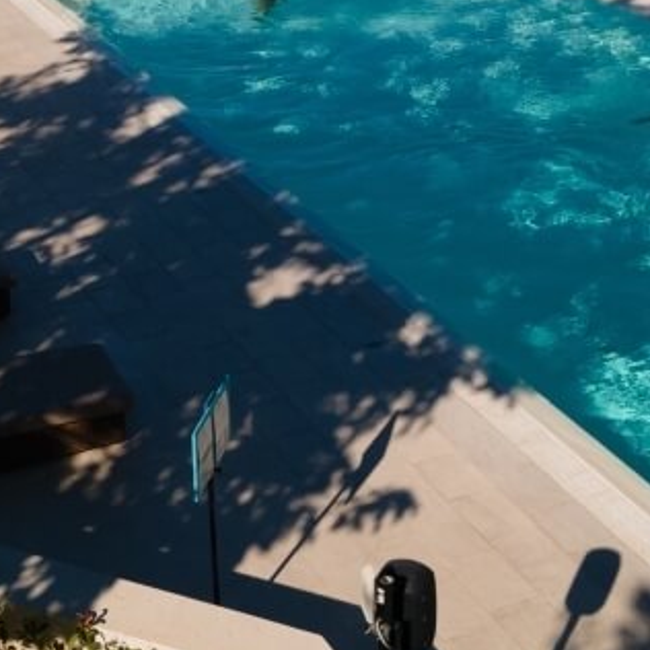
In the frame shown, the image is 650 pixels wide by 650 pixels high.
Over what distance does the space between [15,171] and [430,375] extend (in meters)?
4.80

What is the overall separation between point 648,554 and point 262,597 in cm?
210

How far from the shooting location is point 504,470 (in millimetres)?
8645

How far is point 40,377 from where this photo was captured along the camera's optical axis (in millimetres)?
8689

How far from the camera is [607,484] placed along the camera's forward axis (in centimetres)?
849

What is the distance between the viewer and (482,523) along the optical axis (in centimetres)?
815

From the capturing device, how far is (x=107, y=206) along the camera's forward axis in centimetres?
1196

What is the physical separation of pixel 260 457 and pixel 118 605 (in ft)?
7.27

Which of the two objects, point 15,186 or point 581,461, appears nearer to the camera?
point 581,461

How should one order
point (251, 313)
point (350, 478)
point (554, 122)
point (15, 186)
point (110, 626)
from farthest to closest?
point (554, 122) → point (15, 186) → point (251, 313) → point (350, 478) → point (110, 626)

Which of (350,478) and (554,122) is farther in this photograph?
(554,122)

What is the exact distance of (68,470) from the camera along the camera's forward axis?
860 centimetres

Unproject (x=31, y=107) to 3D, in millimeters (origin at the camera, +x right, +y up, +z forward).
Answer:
(-2841, 2102, 13969)

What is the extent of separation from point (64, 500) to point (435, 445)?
2.23m

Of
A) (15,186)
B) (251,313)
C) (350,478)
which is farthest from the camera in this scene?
(15,186)

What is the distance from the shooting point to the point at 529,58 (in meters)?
16.0

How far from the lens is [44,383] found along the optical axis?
863cm

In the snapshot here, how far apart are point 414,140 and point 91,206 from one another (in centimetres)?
375

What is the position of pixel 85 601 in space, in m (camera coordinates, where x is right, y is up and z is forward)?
(-1.07, -1.24, 6.62)

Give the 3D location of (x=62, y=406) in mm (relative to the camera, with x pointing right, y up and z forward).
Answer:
(-1509, -464, 8417)

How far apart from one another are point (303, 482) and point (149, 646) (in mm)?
2226

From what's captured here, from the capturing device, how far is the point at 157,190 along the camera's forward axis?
40.3 ft

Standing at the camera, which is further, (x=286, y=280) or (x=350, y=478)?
(x=286, y=280)
